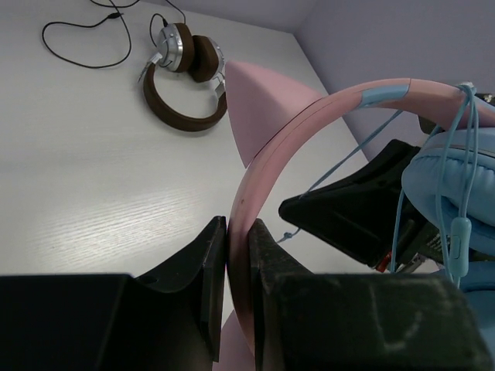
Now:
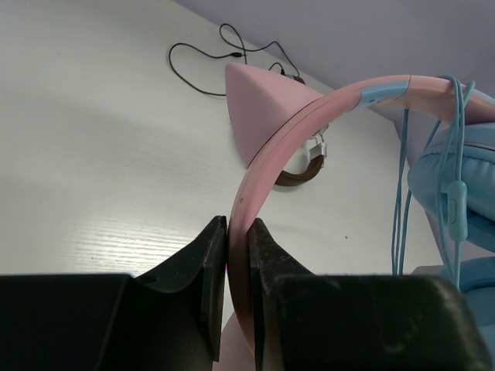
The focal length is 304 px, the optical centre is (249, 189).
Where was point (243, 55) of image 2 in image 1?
[119, 14]
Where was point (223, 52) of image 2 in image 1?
[99, 17]
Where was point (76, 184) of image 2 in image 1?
[10, 194]
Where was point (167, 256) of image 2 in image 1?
[117, 224]
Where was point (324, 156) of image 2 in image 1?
[228, 92]
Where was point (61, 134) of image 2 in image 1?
out of view
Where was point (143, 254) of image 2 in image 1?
[95, 229]
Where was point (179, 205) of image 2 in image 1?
[111, 180]
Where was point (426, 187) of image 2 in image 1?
moved
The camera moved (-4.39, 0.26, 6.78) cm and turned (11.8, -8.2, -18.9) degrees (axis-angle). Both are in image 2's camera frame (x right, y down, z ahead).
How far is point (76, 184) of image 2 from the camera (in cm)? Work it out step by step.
Match in image 1: (10, 194)
Lens distortion: small
With the camera's turn undone = (10, 194) rotated by (-11.8, 8.2, 18.9) degrees = (74, 188)
Disparity in y = 188 - 184 = 4 px, too small to triangulate
Depth by eye: about 30.1 cm
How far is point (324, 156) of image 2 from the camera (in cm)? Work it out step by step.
Match in image 1: (228, 92)
Lens distortion: small
With the camera's turn undone = (228, 92) rotated by (-11.8, 8.2, 18.9) degrees = (292, 162)
Disparity in x = 292 - 324 = -32 px
Pixels from centre = 292 - 249 = 43 px
Depth = (focal length * move right - pixels from centre * move ahead) / disparity = (304 * (-4.39) - 43 * 6.78) / (-32) = (-1334.56 - 291.54) / (-32) = -1626.1 / (-32) = 50.8 cm
